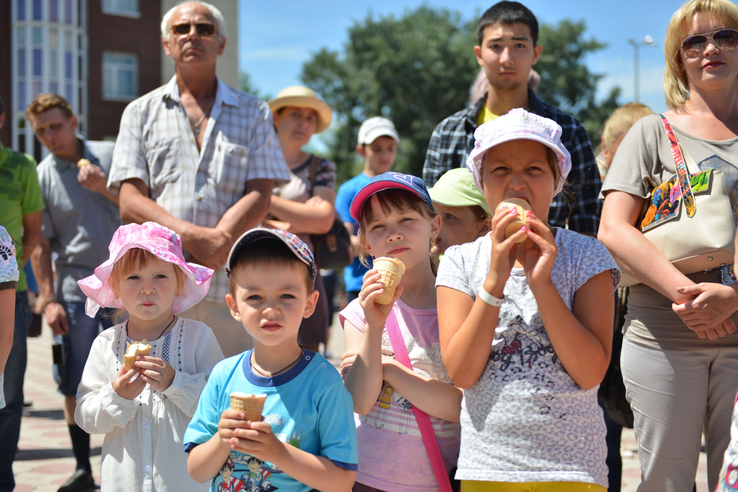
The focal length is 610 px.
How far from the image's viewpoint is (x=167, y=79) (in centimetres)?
2727

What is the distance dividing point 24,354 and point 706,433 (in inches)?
155

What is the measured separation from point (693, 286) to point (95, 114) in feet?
95.1

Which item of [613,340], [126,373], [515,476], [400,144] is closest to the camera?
[515,476]

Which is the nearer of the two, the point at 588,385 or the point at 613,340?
the point at 588,385

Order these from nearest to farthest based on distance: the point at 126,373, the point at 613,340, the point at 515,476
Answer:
the point at 515,476 < the point at 126,373 < the point at 613,340

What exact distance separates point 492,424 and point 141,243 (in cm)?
164

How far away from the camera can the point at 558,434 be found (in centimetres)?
192

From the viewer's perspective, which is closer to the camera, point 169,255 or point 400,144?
point 169,255

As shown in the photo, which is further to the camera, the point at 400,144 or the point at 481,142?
the point at 400,144

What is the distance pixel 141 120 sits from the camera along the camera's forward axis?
12.3 ft

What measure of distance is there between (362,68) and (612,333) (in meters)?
29.3

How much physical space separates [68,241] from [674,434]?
439 cm

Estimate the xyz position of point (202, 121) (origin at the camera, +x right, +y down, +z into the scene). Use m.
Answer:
(-1.04, -0.77, 3.78)

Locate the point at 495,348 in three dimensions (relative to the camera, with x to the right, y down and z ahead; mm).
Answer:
(430, 346, 2062)

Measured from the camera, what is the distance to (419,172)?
1092 inches

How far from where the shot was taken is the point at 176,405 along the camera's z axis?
2.55m

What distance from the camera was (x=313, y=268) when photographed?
2258 millimetres

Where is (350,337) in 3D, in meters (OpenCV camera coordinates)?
(-0.07, 0.37, 2.44)

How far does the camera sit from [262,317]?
206 cm

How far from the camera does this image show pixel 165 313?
2766 mm

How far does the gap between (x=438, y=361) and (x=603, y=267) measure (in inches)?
28.8

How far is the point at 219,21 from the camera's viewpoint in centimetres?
389
